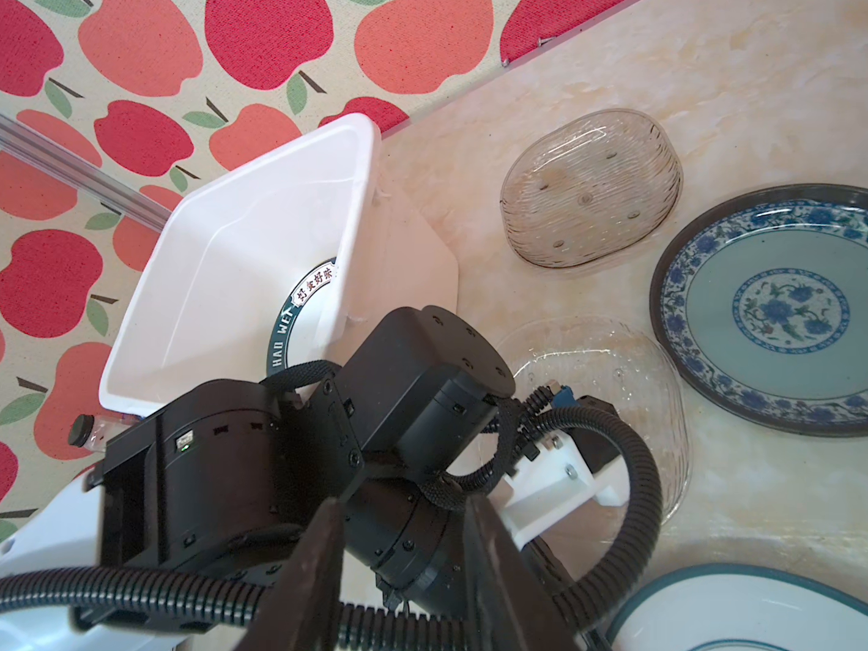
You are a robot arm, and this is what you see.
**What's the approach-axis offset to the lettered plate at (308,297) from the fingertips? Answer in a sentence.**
For the fingertips to be even with the lettered plate at (308,297), the arm must advance 40 centimetres.

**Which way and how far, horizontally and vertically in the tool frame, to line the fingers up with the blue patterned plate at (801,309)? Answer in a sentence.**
To line the gripper up with the blue patterned plate at (801,309) in its own frame, it should move 25 centimetres right and 4 centimetres down.

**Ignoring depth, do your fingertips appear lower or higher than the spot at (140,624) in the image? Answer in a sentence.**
The fingertips are higher in the image.

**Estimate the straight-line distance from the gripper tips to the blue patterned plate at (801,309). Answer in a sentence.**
The distance from the fingertips to the blue patterned plate at (801,309) is 30 centimetres.

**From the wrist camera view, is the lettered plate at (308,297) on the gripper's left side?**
Yes.

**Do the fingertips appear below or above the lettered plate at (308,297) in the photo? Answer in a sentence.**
In the photo, the fingertips are below the lettered plate at (308,297).

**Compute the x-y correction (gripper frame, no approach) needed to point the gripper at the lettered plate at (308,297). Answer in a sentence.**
To line the gripper up with the lettered plate at (308,297) in its own frame, it should move 12 centimetres left and 15 centimetres down.

